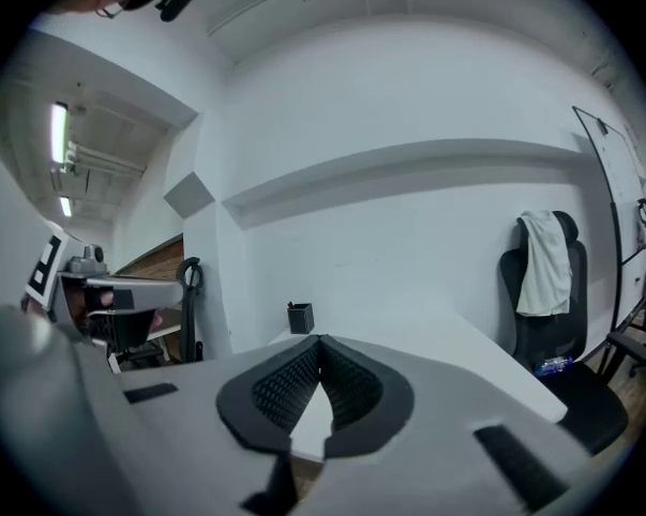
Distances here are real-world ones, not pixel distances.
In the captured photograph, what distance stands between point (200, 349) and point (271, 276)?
58.4 centimetres

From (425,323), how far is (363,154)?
2.446 ft

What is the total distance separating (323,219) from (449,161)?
27.77 inches

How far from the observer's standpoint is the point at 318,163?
0.631 m

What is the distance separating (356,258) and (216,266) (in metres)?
0.724

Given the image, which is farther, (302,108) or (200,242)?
(200,242)

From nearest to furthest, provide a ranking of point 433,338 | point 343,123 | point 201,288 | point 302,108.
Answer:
point 433,338 → point 343,123 → point 302,108 → point 201,288

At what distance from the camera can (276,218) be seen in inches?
34.43

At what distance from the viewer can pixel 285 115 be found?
686 millimetres

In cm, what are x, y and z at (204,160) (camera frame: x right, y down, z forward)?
(-66.8, -55.5, 69.9)

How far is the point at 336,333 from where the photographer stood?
64.9 centimetres

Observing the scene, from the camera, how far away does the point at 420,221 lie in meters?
0.658

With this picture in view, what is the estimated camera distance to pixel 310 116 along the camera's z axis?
64.3 cm

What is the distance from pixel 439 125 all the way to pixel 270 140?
31.44 inches

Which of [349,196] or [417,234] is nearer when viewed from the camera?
[417,234]

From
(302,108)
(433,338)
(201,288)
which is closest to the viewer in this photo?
(433,338)

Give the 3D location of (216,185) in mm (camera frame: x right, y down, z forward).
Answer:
(-613, -421, 786)

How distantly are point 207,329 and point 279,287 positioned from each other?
539mm

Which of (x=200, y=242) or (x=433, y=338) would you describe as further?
(x=200, y=242)

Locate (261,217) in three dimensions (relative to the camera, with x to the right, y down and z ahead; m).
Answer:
(-0.361, -0.239, 0.905)

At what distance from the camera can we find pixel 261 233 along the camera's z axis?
90.6 centimetres

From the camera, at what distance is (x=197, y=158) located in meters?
0.662

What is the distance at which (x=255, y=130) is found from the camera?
743mm
